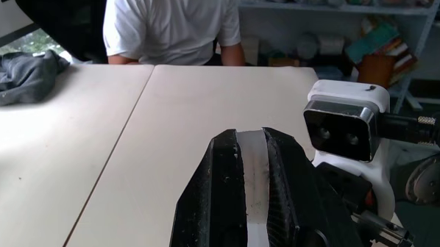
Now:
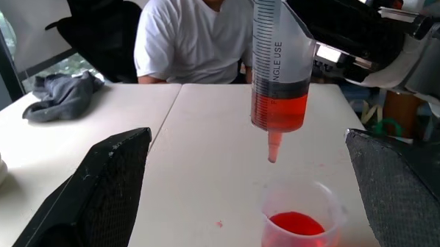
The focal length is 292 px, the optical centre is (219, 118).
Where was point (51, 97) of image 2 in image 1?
[9, 78]
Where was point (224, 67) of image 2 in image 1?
[199, 47]
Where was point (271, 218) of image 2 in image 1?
hidden
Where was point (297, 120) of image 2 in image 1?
moved
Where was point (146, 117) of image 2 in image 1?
[115, 100]
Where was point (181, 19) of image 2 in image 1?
out of view
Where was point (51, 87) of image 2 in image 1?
[9, 67]
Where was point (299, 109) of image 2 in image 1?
moved
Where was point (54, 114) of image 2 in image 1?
[13, 97]
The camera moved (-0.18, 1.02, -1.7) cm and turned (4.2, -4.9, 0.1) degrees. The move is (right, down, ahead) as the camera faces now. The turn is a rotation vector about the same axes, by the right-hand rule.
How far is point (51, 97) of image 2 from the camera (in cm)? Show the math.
Match in image 1: (9, 78)
Lens distortion: small
Without the rotation = (9, 78) rotated by (-4.2, 4.9, -0.1) degrees = (46, 102)
Shift in x = 46 − 51 = -5 px, too small to triangulate
Depth by eye ≈ 61.1 cm
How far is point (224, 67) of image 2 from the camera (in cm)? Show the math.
Match in image 1: (199, 47)
Lens distortion: small
Without the rotation = (199, 47) rotated by (-4.2, 4.9, -0.1) degrees = (224, 69)
Shift in y = 69 − 67 = 2 px, too small to triangulate
Depth by eye ≈ 109.6 cm
